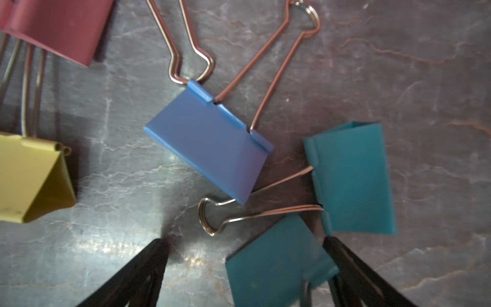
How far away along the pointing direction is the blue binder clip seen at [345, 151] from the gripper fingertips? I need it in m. 0.010m
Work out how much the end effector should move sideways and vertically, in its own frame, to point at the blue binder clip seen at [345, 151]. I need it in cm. 4.8cm to the right; 5.1cm up
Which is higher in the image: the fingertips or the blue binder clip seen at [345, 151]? the blue binder clip seen at [345, 151]
